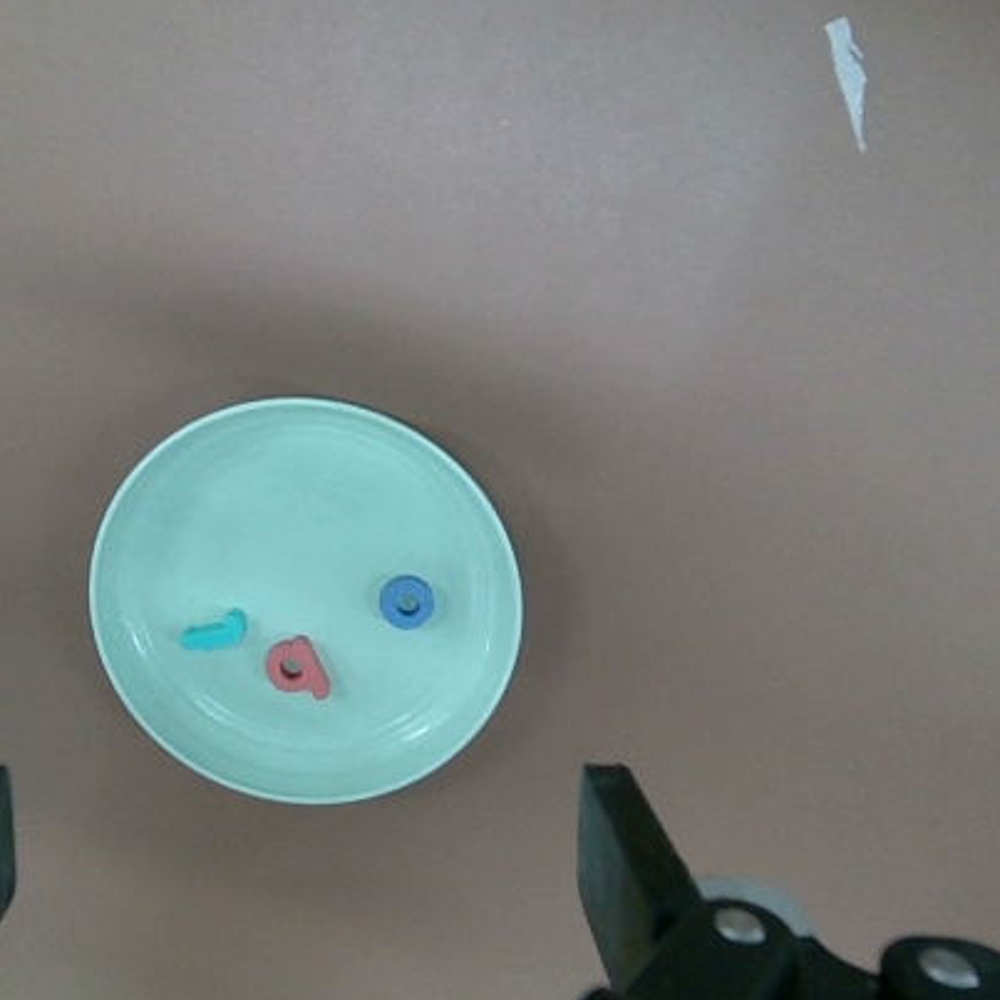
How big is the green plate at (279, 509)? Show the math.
Physical size ≈ 19.7 cm
Opposite edges: (90, 601), (519, 601)
Apparent size = 519 − 90 = 429 px
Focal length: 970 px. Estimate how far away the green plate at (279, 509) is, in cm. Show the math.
Distance = focal length × physical size / apparent size = 970 × 19.7 / 429 = 44.5 cm
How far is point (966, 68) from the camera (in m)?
0.389
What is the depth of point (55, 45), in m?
0.416
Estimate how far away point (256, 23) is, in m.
0.407
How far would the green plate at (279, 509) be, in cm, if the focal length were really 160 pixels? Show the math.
Distance = focal length × physical size / apparent size = 160 × 19.7 / 429 = 7.3 cm
